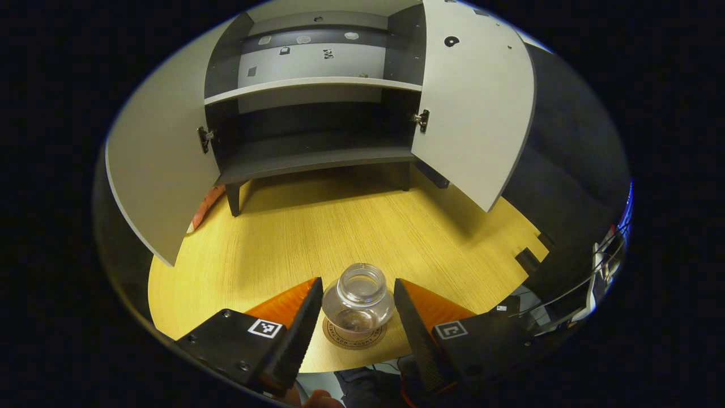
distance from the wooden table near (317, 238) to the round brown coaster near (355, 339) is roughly 206 mm
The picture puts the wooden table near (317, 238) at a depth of 318 mm.
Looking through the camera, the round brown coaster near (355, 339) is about 163 mm away.
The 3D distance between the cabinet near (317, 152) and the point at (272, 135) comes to 248 mm.
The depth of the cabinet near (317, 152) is 351 mm.
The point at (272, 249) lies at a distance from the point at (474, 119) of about 415 mm.
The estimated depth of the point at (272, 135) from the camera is 467 mm.
